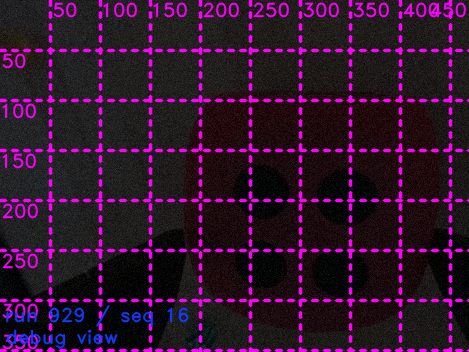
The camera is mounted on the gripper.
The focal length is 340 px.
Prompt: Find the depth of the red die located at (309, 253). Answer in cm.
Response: Measured from the camera, the red die located at (309, 253) is 9.9 centimeters away.

